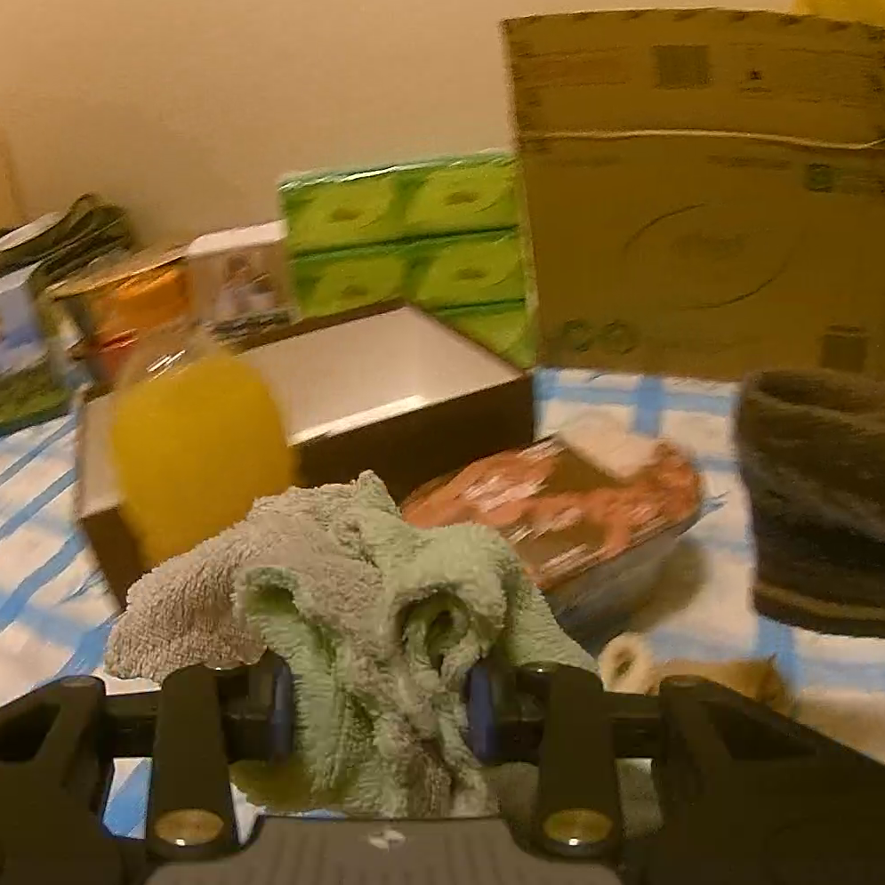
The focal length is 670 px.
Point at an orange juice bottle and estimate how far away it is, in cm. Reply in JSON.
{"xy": [197, 429], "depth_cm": 27.4}
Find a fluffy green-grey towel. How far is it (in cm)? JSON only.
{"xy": [380, 613], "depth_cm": 12.0}
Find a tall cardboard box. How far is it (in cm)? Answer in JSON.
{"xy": [705, 159], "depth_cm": 53.5}
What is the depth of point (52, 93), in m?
1.384
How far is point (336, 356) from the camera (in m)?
0.669
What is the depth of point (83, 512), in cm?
40.0
